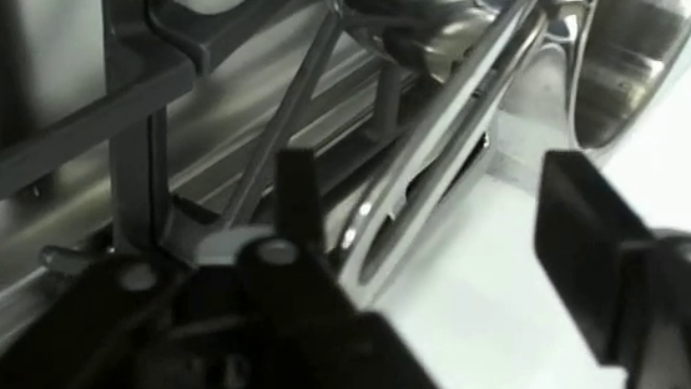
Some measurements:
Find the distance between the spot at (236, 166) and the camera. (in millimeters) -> 410 mm
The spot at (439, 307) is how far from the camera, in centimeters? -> 48.8 cm
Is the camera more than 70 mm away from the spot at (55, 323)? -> yes
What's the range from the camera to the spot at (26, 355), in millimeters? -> 102 mm
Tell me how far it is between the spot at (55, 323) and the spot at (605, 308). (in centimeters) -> 8.1 cm
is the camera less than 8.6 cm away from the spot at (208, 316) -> no
